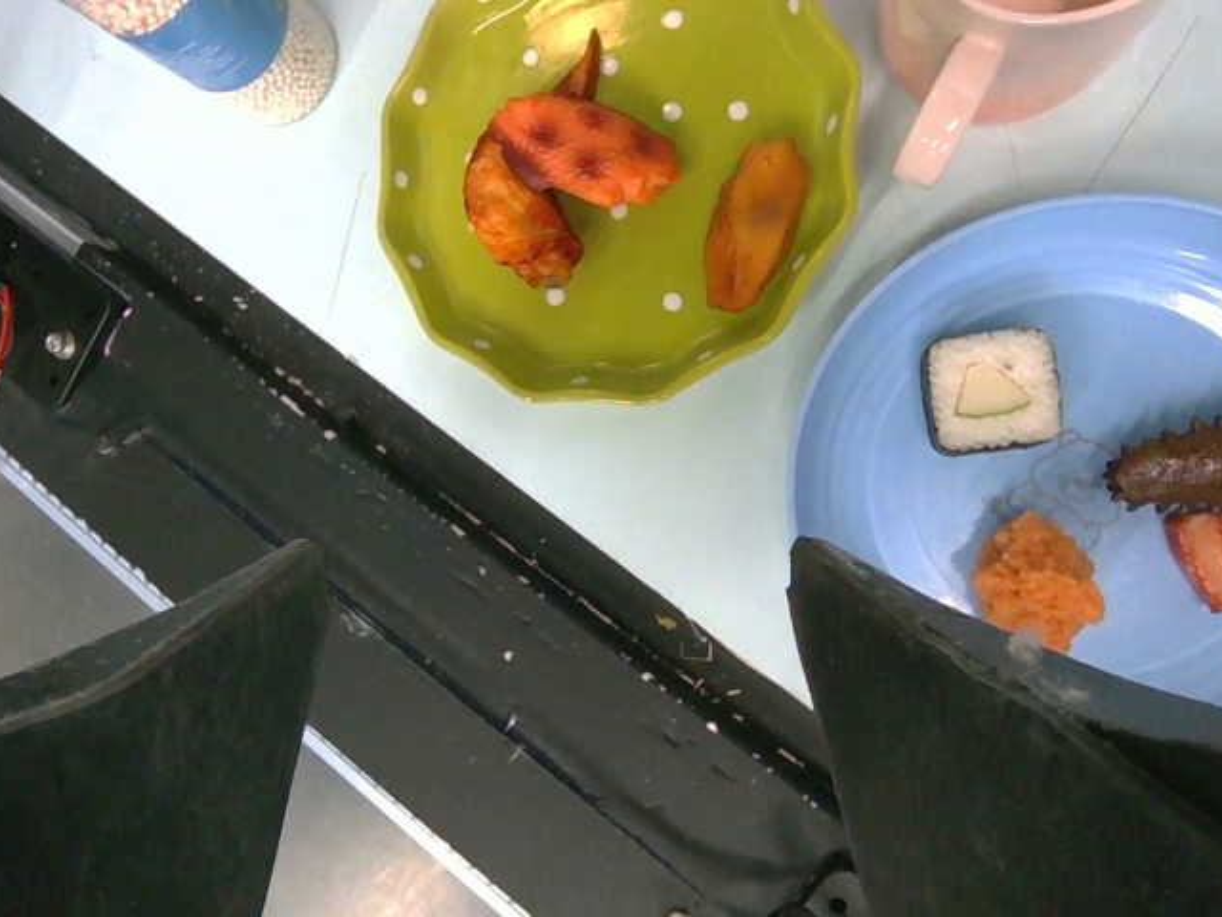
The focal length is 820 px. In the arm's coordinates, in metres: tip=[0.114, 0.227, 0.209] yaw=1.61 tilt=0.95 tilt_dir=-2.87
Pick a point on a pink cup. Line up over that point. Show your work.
Pink cup: at (990, 58)
Going straight down, the gripper lands at: (708, 516)
Error right in the picture ≈ 0.093 m
Error up in the picture ≈ 0.136 m
Picture right, in the arm's axes = (cos(yaw), sin(yaw)) = (cos(1.61), sin(1.61)) = (-0.039, 0.999)
Picture up, in the arm's axes = (-sin(yaw), cos(yaw)) = (-0.999, -0.039)
Move = error right · picture right + error up · picture up = 0.093 · (-0.039, 0.999) + 0.136 · (-0.999, -0.039) = (-0.139, 0.088) m
Target = tip + move = (0.114, 0.227) + (-0.139, 0.088) = (-0.025, 0.315) m
Distance to move = √((-0.139)² + 0.088²) = 0.165 m
Lined up before moving (within 0.02 m)? 0.165 ≥ 0.02, so no
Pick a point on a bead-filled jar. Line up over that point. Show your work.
Bead-filled jar: at (247, 48)
Going straight down, the gripper lands at: (708, 516)
Error right in the picture ≈ -0.174 m
Error up in the picture ≈ 0.187 m
Picture right, in the arm's axes = (cos(yaw), sin(yaw)) = (cos(1.61), sin(1.61)) = (-0.039, 0.999)
Picture up, in the arm's axes = (-sin(yaw), cos(yaw)) = (-0.999, -0.039)
Move = error right · picture right + error up · picture up = -0.174 · (-0.039, 0.999) + 0.187 · (-0.999, -0.039) = (-0.180, -0.181) m
Target = tip + move = (0.114, 0.227) + (-0.180, -0.181) = (-0.066, 0.046) m
Distance to move = √((-0.180)² + (-0.181)²) = 0.255 m
Lined up before moving (within 0.02 m)? 0.255 ≥ 0.02, so no
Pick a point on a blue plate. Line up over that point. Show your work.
Blue plate: at (1198, 310)
Going straight down, the gripper lands at: (708, 516)
Error right in the picture ≈ 0.169 m
Error up in the picture ≈ 0.072 m
Picture right, in the arm's axes = (cos(yaw), sin(yaw)) = (cos(1.61), sin(1.61)) = (-0.039, 0.999)
Picture up, in the arm's axes = (-sin(yaw), cos(yaw)) = (-0.999, -0.039)
Move = error right · picture right + error up · picture up = 0.169 · (-0.039, 0.999) + 0.072 · (-0.999, -0.039) = (-0.079, 0.166) m
Target = tip + move = (0.114, 0.227) + (-0.079, 0.166) = (0.035, 0.393) m
Distance to move = √((-0.079)² + 0.166²) = 0.184 m
Lined up before moving (within 0.02 m)? 0.184 ≥ 0.02, so no
